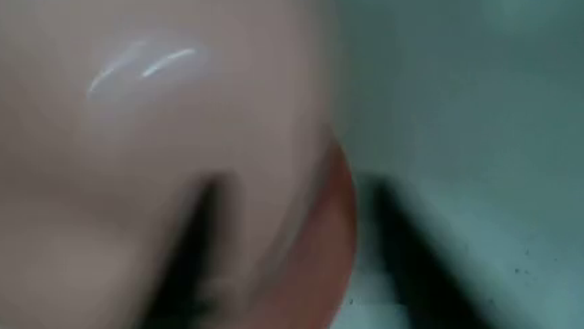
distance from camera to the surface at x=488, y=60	7.7 in.
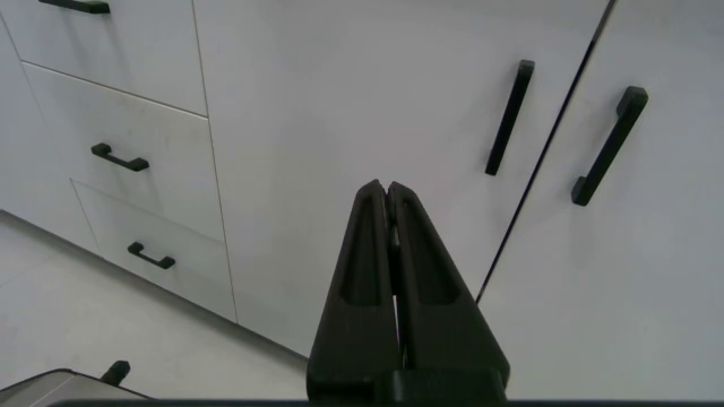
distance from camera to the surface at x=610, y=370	16.5 in.
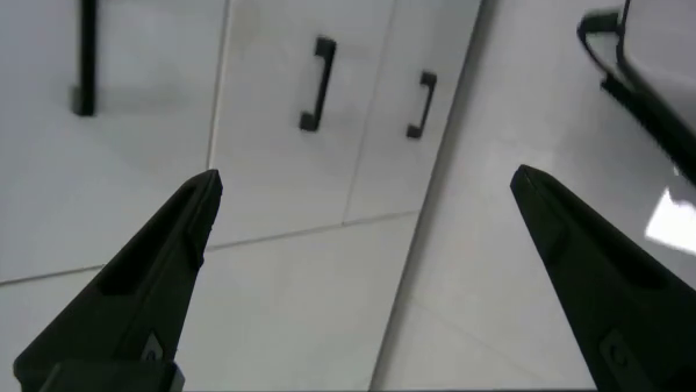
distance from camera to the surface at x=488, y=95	28.4 in.
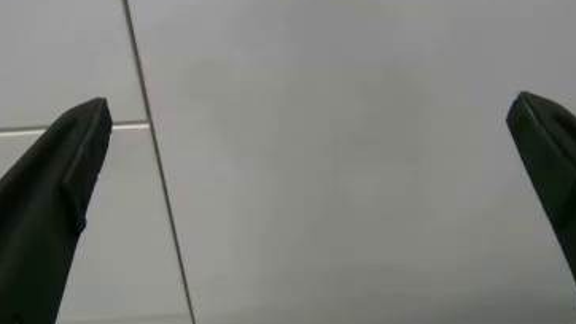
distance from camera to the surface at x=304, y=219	14.7 in.
